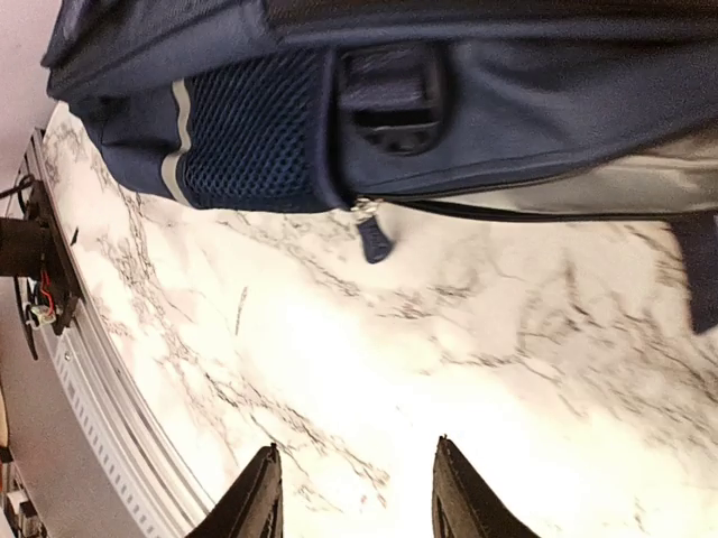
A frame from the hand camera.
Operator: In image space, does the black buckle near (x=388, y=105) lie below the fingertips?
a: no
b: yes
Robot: a
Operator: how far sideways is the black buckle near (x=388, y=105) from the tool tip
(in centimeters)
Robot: Right 1.0 cm
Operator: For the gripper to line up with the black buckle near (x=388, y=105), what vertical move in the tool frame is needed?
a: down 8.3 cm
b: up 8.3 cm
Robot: b
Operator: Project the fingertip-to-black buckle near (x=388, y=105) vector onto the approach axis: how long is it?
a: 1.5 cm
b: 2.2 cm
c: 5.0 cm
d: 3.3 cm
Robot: c
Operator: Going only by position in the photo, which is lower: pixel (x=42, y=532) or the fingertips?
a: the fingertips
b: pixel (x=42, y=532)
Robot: b
